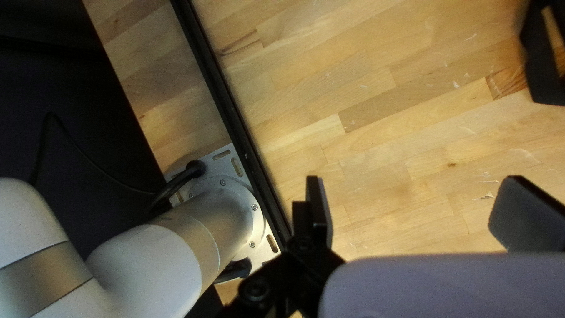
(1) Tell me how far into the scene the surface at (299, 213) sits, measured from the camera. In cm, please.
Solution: 13.0 cm
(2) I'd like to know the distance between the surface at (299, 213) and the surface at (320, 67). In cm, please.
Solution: 29.2 cm
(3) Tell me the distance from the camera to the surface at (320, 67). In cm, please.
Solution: 38.2 cm
